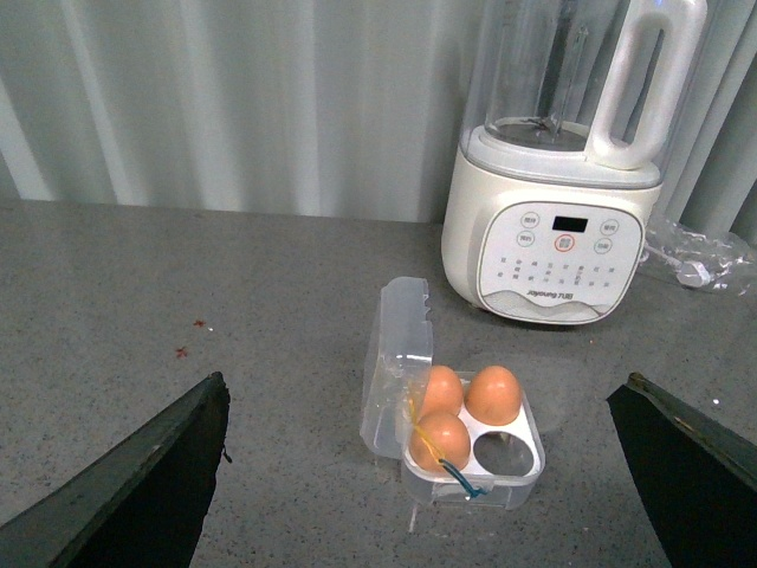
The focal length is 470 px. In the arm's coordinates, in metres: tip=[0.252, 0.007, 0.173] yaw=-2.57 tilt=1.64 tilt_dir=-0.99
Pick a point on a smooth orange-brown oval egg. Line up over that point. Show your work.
Smooth orange-brown oval egg: pixel (445, 387)
Where the gripper would land: below the picture
Offset right in the picture ≈ 0.045 m
Offset up in the picture ≈ 0.202 m
Picture right, in the arm's axes = (cos(yaw), sin(yaw)) = (cos(-2.57), sin(-2.57)) = (-0.841, -0.541)
Picture up, in the arm's axes = (-sin(yaw), cos(yaw)) = (0.541, -0.841)
Move = offset right × picture right + offset up × picture up = 0.045 × (-0.841, -0.541) + 0.202 × (0.541, -0.841) = (0.071, -0.194) m
Goal = tip + move = (0.252, 0.007) + (0.071, -0.194) = (0.323, -0.187) m
Length of the move = √(0.071² + (-0.194)²) = 0.207 m
Lined up already (within 0.02 m)? 0.207 ≥ 0.02, so no
